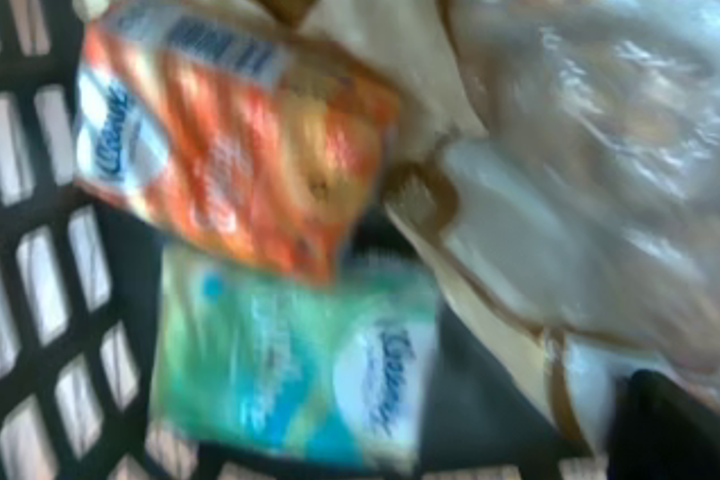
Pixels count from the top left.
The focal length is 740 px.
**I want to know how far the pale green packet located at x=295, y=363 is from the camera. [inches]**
7.7in.

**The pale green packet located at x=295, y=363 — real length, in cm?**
7.3cm.

